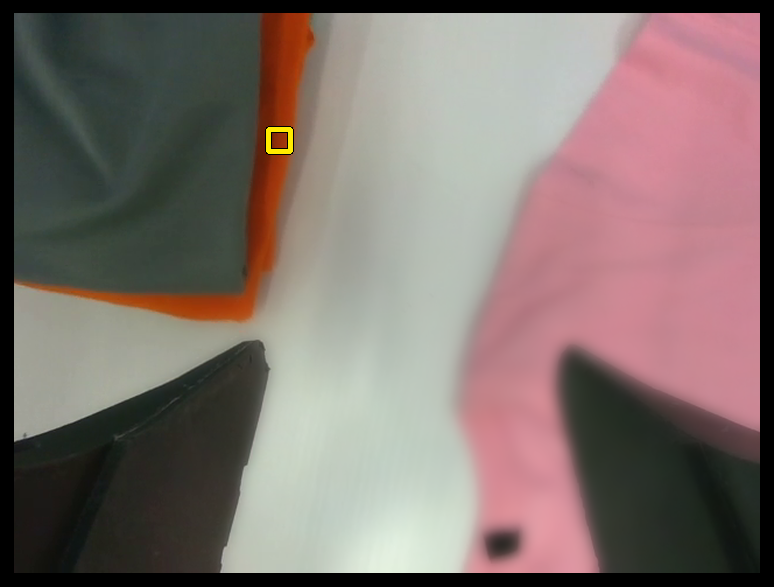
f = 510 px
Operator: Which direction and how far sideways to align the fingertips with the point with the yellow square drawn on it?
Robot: 0.066 meters to the left
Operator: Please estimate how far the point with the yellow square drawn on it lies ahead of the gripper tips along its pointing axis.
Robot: 0.146 meters
